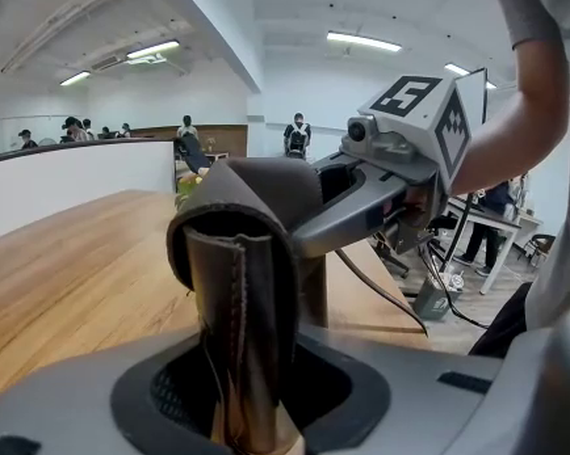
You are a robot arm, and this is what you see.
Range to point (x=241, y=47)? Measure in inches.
About 83.2 in from the camera.
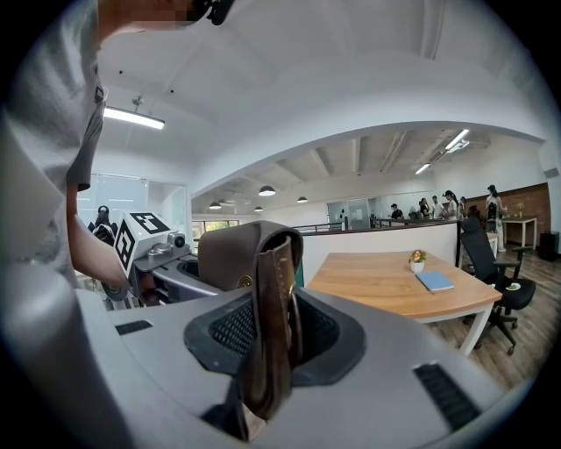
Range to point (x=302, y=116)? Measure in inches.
About 63.3 in from the camera.
